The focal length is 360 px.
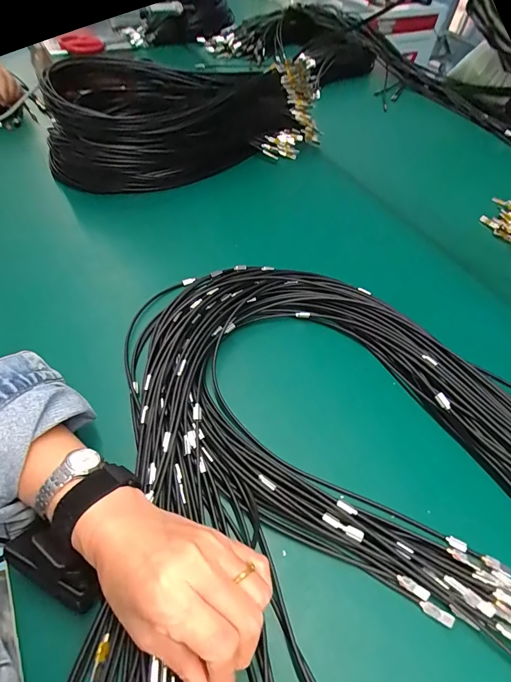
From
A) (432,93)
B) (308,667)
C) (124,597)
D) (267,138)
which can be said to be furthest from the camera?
(432,93)

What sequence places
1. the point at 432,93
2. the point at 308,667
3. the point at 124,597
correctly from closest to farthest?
the point at 124,597
the point at 308,667
the point at 432,93

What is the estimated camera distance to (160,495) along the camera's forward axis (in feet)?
0.991

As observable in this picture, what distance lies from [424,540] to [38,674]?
0.305m

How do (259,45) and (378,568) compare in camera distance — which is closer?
(378,568)

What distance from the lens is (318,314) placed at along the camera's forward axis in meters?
0.445

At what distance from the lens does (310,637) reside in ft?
0.865

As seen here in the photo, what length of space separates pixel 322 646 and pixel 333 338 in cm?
28.9

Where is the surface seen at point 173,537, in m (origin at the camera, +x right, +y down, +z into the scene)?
(-0.049, 0.117, 0.216)

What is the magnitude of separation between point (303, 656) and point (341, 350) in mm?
285

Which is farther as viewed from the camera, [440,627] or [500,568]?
[500,568]

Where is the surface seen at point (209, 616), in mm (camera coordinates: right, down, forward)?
(-23, 140, 185)

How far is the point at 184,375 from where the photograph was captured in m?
0.363

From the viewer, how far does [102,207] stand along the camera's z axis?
642 millimetres

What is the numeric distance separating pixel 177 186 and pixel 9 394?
1.564 ft

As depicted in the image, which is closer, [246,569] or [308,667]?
[246,569]

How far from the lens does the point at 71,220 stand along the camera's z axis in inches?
28.43

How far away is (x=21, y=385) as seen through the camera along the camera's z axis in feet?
0.971

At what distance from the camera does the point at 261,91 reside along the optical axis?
25.54 inches

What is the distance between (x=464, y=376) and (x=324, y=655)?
28.5cm

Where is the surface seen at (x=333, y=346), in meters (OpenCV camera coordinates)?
(0.094, 0.007, 0.436)

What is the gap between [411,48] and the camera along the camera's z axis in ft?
5.644

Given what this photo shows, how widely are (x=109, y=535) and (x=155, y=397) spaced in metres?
0.136
